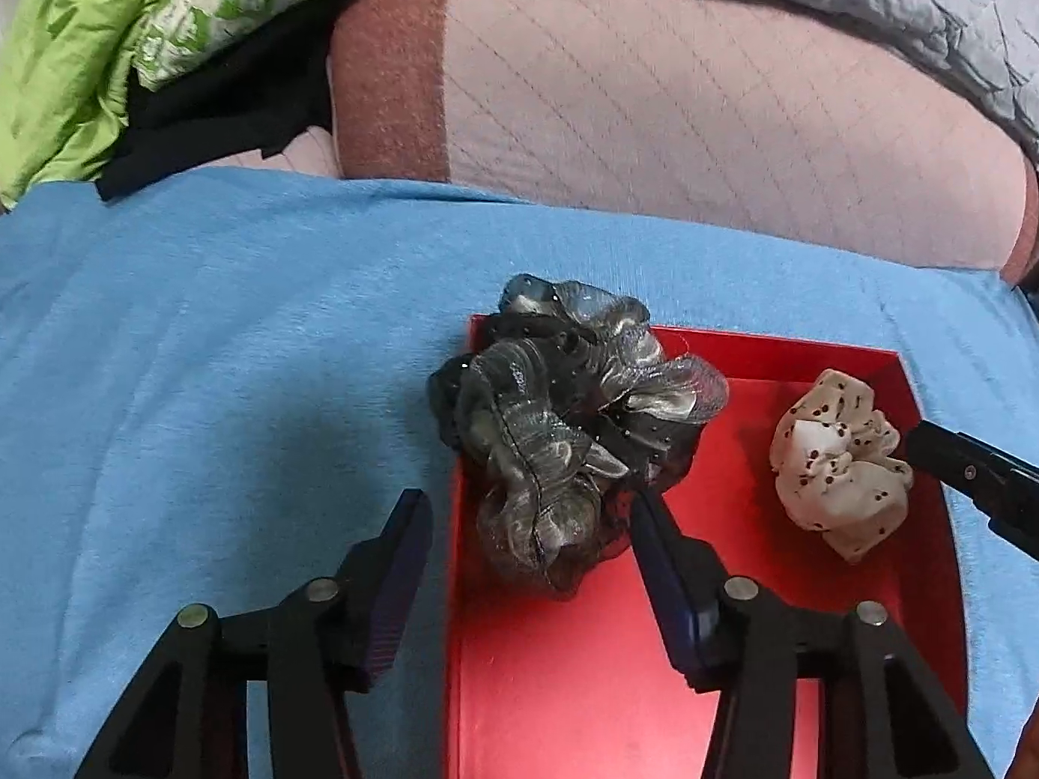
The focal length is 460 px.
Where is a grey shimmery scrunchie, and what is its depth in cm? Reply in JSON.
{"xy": [559, 435], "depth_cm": 13.1}
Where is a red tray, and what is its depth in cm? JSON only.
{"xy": [574, 690], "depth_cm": 14.3}
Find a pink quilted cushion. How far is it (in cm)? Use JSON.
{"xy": [687, 128], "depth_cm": 27.1}
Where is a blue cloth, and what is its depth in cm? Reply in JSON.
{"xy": [162, 368], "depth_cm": 19.4}
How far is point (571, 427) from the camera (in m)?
0.138
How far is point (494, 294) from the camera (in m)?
0.247
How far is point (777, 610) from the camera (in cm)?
6.6
